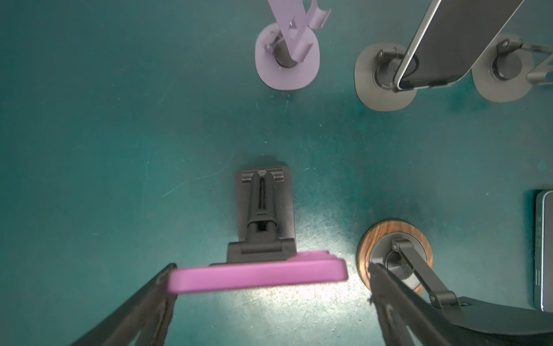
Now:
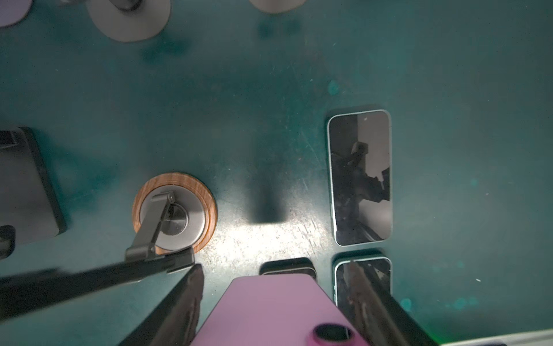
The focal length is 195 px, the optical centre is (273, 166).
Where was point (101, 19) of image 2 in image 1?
[363, 92]
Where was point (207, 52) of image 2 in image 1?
[440, 125]
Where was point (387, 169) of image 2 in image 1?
out of view
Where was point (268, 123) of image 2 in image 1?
[483, 189]
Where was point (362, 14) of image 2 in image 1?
out of view
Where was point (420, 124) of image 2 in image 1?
out of view
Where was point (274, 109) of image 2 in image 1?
[489, 177]
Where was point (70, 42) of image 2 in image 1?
[335, 106]
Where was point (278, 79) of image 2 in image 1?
[495, 153]
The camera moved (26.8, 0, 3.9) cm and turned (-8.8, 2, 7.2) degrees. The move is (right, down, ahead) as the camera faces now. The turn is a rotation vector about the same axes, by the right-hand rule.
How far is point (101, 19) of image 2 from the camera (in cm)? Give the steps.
Match in image 1: (363, 92)
Lens distortion: small, but non-square pixels can throw off triangulation
Depth ≈ 19.7 cm
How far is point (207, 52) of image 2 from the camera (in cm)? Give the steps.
Match in image 1: (440, 125)
Lens distortion: small, but non-square pixels can throw off triangulation
Depth ≈ 20.7 cm
